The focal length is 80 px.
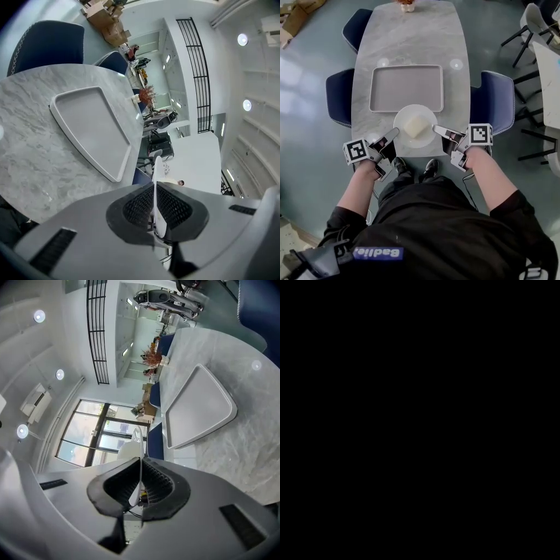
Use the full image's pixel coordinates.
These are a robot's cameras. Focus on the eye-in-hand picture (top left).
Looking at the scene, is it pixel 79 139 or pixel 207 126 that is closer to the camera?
pixel 79 139

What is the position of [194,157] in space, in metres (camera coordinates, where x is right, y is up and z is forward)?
(2.283, -0.767, 2.988)

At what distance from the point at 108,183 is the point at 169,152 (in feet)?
10.730

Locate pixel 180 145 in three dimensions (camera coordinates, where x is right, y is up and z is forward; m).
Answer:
(2.032, -0.263, 3.808)

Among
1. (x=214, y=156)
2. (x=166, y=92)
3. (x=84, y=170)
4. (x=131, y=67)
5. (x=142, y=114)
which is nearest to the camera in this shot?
(x=84, y=170)

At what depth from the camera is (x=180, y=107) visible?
448.3cm

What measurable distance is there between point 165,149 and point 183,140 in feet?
4.779

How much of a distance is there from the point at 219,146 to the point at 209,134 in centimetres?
232.9

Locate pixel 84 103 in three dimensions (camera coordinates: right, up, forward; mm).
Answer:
(-219, 141, 289)

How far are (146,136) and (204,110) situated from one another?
341.2 cm

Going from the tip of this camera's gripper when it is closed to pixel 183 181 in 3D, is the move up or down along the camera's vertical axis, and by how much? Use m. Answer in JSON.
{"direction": "down", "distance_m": 1.379}

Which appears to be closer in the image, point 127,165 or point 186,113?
point 127,165

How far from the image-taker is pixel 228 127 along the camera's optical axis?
10.925 feet

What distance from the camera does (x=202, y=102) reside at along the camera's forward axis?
129.47 inches

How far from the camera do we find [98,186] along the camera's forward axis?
0.279 m

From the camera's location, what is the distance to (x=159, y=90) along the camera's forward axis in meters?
5.648

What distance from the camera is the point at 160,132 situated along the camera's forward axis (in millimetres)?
4256

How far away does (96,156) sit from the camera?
303 millimetres

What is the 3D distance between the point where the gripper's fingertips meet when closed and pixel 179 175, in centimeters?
323.5

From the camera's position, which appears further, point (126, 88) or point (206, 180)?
point (206, 180)

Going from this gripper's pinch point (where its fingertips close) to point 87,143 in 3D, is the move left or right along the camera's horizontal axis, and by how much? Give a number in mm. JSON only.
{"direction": "left", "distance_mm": 214}

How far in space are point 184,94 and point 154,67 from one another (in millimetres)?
3534

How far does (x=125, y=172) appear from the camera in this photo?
0.459m

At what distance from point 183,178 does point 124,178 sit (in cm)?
293.6

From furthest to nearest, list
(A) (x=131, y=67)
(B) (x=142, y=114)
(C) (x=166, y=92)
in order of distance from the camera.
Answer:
(C) (x=166, y=92) > (A) (x=131, y=67) > (B) (x=142, y=114)

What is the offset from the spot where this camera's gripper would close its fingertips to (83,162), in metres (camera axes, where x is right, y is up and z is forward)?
(-0.219, -0.020, 0.148)

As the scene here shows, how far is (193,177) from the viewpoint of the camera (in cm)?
241.0
